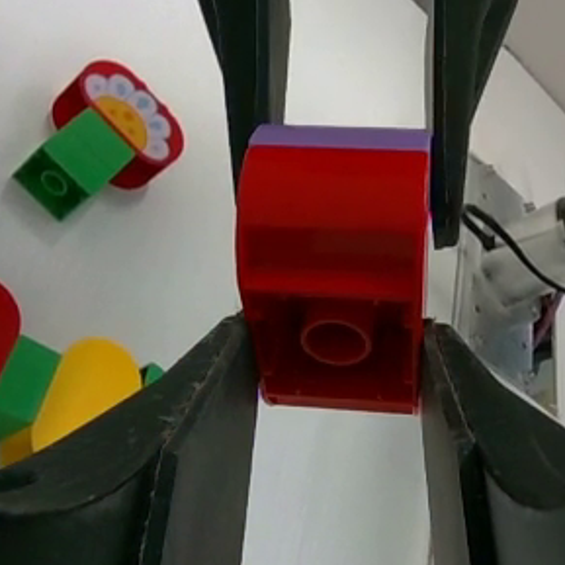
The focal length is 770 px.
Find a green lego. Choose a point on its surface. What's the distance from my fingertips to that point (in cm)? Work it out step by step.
Where the fingertips would meet: at (338, 339), depth ~ 14.9 cm
Green lego: at (85, 155), depth ~ 35.7 cm
Forward = object depth - fingertip depth = 35.7 - 14.9 = 20.8 cm
Right of the fingertips ~ -12.8 cm
Down from the fingertips ~ -6.0 cm
Total distance = sqrt(forward**2 + right**2 + down**2) = sqrt(20.8**2 + (-12.8)**2 + (-6.0)**2) = 25.1 cm
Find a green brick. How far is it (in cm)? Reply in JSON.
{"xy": [28, 370], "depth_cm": 30.0}
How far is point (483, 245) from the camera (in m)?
0.610
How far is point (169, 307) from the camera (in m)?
0.396
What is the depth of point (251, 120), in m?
0.148
